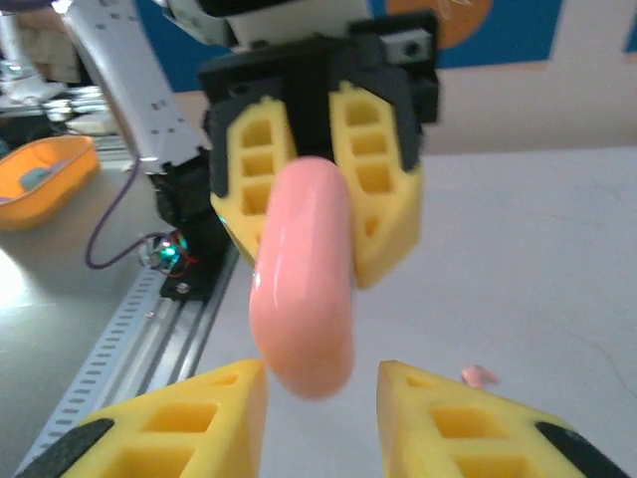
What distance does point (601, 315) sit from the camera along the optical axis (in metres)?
0.406

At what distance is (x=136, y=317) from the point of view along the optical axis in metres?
0.479

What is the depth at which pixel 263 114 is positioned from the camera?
5.16 inches

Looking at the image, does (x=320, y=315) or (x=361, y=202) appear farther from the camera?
(x=361, y=202)

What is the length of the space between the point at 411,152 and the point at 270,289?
6.2 centimetres

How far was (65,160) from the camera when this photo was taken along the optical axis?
78.2 centimetres

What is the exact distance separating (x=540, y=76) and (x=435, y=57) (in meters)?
0.644

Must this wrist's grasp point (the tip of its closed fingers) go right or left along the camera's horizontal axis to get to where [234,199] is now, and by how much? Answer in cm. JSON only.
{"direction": "left", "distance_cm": 2.7}

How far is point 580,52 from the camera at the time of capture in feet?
2.068

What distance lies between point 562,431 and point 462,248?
47.1 centimetres

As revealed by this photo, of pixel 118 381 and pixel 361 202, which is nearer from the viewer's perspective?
pixel 361 202

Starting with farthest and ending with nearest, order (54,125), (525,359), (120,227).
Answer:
(54,125) → (120,227) → (525,359)

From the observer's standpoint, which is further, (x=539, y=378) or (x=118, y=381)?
(x=118, y=381)

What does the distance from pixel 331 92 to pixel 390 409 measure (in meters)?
0.099

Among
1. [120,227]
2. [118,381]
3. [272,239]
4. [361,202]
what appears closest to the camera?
[272,239]

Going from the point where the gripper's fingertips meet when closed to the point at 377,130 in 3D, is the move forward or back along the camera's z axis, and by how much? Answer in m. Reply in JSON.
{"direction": "forward", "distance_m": 0.027}

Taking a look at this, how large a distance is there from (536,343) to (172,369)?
0.379 m

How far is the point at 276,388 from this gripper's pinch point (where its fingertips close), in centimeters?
31.6

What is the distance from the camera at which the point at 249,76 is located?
0.145m

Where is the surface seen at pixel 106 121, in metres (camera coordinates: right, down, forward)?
(-0.497, -0.276, 0.915)

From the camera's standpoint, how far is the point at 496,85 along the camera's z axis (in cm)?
67.6

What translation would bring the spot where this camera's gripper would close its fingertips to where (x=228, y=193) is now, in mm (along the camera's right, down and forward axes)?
(-29, -48, 29)

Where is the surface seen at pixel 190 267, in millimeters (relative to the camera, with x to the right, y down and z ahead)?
(-169, 38, 524)

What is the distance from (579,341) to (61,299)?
62.3 cm

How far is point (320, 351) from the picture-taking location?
3.20 inches

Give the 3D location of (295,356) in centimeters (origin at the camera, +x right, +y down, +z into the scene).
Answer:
(-0.4, 2.4, 8.1)

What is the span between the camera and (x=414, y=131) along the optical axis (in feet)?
0.388
